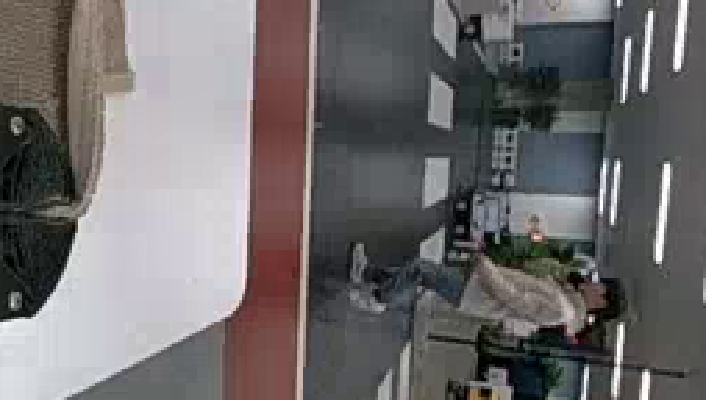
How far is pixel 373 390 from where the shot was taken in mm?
4986

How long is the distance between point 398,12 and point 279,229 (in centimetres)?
279.4

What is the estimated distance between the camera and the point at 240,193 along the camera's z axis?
1.996 ft

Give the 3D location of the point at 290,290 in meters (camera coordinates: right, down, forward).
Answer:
(-0.333, 0.472, 3.133)

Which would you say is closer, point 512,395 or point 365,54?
point 365,54

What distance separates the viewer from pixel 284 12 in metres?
2.823

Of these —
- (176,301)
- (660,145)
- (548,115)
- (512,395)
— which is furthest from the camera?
(548,115)

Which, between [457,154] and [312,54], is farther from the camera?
[457,154]

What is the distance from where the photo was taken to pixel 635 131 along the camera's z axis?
10701mm

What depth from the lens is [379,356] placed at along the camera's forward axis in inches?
200.31

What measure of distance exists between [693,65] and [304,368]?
6.088m

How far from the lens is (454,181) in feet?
29.338

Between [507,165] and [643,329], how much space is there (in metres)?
6.816

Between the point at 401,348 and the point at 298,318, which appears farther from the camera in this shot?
the point at 401,348

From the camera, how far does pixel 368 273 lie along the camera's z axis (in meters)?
4.507

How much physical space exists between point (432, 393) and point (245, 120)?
7752 millimetres

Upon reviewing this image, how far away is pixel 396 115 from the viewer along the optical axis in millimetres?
5169

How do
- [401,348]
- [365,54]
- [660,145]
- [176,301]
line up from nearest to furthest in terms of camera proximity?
[176,301] → [365,54] → [401,348] → [660,145]

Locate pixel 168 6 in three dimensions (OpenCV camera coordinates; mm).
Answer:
(-147, -153, 466)

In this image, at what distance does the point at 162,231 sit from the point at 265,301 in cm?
242.1

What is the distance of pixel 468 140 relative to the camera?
10.305 meters

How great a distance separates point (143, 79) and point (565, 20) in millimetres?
14834

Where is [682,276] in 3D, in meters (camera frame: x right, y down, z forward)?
(3.516, 0.830, 6.939)
